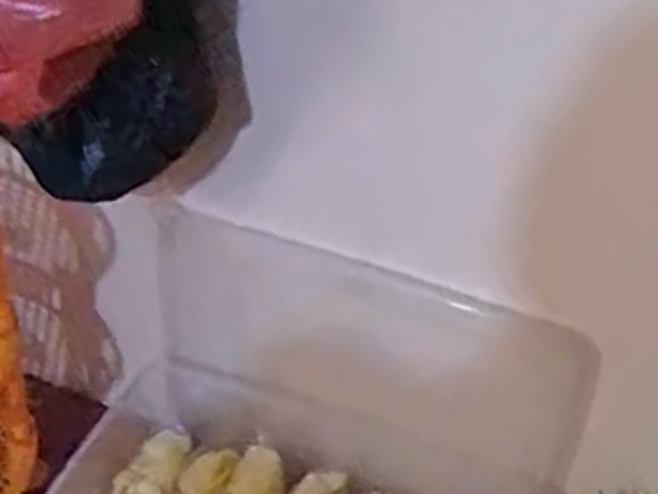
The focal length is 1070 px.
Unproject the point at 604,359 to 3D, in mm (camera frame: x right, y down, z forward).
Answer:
(207, 85, 817)

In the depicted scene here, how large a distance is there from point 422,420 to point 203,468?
0.654ft

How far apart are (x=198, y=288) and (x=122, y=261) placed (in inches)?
2.92

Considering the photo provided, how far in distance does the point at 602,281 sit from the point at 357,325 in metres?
0.210

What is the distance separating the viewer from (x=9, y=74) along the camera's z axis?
2.130 ft

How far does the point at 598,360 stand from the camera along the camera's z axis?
819mm

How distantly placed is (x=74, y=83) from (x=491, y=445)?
1.496 feet

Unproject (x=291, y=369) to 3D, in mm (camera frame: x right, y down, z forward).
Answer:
(-34, 110, 958)

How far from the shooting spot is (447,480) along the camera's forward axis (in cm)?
93.4

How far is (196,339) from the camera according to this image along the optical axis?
0.977 meters

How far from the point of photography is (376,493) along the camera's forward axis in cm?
93.2

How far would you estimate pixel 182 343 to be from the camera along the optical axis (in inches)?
38.80

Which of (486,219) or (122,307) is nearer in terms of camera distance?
(486,219)

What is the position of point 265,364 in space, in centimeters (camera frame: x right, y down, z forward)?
(-5.8, 10.7, 96.9)

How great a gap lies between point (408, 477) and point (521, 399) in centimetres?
14.3

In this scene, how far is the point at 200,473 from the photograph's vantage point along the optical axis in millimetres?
944

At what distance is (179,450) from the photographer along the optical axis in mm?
953

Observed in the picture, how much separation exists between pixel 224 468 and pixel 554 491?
0.286 m

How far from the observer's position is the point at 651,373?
808 mm
